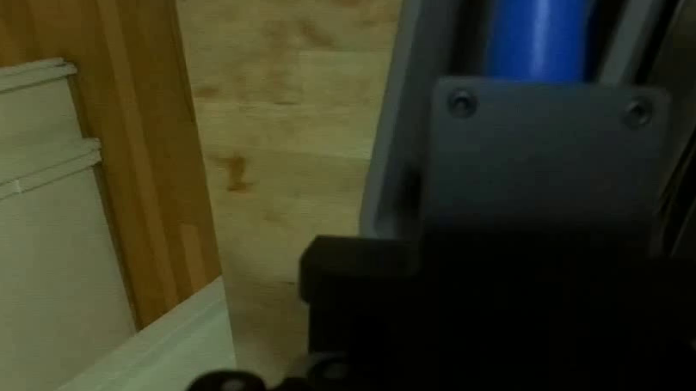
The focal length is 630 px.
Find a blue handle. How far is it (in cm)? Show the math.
Position in the image: (536, 39)
Edges: (494, 14), (585, 18)
Apparent size = √((585 − 494)² + (18 − 14)²) = 91 px
Actual size ≈ 2.0 cm
Depth = focal length × actual size ÷ apparent size = 630 × 2.0 ÷ 91 = 13.8 cm
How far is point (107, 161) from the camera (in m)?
1.61
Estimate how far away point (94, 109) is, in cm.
155.9
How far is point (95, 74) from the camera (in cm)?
151.0
